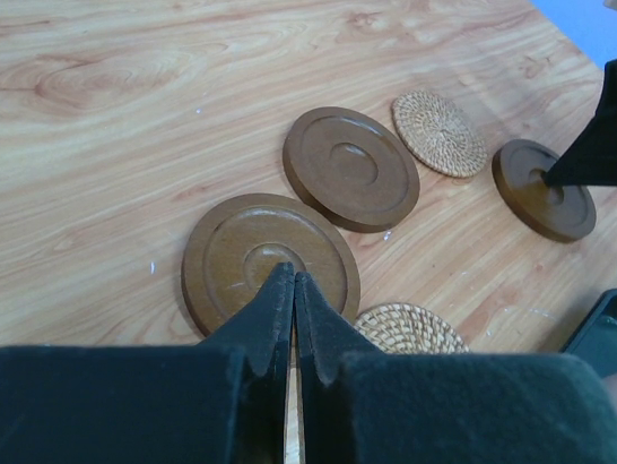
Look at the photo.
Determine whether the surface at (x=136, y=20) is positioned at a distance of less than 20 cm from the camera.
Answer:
no
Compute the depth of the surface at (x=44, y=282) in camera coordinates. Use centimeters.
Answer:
Somewhere near 21.9 cm.
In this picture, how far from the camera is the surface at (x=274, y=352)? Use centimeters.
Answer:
7.7 cm or so.
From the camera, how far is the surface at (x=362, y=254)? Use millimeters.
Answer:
The surface at (x=362, y=254) sits about 307 mm away.
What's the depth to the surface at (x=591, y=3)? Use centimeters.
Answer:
Roughly 65.1 cm from the viewpoint.
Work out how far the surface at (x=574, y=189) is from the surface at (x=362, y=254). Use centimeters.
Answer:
My estimate is 25.8 cm.
